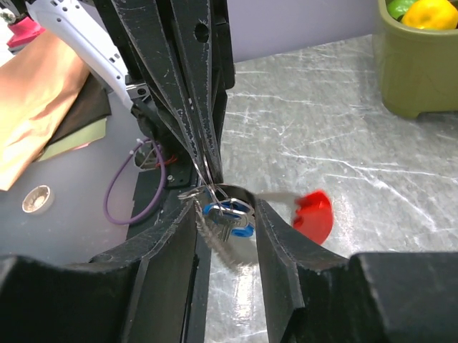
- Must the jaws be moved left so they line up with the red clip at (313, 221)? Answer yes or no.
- No.
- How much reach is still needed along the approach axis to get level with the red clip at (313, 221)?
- Estimated 1.3 centimeters.
